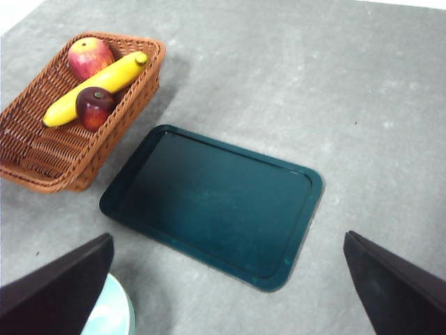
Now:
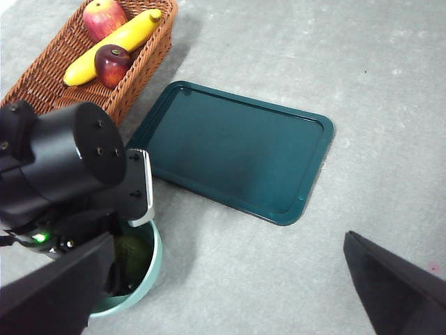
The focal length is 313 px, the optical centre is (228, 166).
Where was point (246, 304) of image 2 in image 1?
out of view
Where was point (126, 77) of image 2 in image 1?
[107, 123]
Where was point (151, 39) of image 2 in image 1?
[136, 83]
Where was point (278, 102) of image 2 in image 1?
[265, 152]
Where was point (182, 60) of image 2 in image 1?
[169, 102]
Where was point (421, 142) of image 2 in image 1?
[414, 203]
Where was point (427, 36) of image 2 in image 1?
[419, 88]
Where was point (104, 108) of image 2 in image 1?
[81, 155]
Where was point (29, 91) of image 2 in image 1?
[6, 132]
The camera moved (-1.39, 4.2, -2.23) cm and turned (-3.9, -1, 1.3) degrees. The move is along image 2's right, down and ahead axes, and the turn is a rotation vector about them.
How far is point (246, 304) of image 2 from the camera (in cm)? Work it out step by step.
Match in image 1: out of view, so can't triangulate
Depth ≈ 33.6 cm
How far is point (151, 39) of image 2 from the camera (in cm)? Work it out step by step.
Match in image 1: (136, 83)
Lens distortion: small
Without the rotation = (136, 83) rotated by (3.9, 1, -1.3) degrees = (138, 62)
Parallax in y = 62 - 39 = 23 px
Pixels from centre = 62 - 166 = -104 px
Depth = (focal length × move down - pixels from centre × move ahead) / parallax = (313 × 4.2 - (-104) × (-2.23)) / 23 = (1314.6 - 231.92) / 23 = 1082.68 / 23 = 47.1 cm
